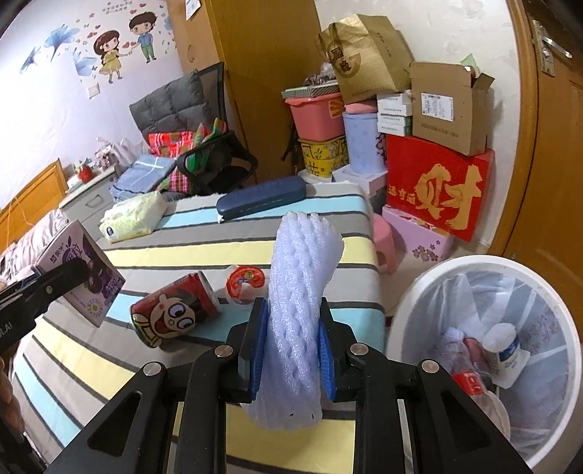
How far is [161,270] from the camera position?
301 millimetres

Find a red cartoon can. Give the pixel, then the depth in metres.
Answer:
(173, 311), 0.183 metres

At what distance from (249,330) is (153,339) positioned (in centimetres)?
15.6

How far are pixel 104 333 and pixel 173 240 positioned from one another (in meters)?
0.19

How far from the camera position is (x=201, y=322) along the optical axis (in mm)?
219

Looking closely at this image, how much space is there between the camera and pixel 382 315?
19.5 cm

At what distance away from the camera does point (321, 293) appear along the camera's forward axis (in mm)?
104

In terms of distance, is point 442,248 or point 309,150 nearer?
point 442,248

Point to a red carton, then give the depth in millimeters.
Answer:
[438, 192], 690 millimeters

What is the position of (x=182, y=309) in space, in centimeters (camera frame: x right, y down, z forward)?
(-9.6, 6.3, 18.6)

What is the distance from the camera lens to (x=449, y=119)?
512 millimetres

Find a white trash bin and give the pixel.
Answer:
(484,357)

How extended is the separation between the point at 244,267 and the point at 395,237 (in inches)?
33.33

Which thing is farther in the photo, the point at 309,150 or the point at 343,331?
the point at 309,150

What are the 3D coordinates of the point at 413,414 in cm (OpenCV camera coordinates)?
(4.0, 5.7, 5.3)

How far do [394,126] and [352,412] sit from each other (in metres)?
0.82

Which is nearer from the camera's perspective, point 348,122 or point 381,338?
point 381,338

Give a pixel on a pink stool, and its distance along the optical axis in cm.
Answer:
(384, 238), 76.6 cm

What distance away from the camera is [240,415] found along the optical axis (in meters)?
0.14

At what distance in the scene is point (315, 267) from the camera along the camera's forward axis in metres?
0.11

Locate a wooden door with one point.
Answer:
(561,146)

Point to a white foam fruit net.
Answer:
(300, 296)

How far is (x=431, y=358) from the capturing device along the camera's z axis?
21.9 centimetres
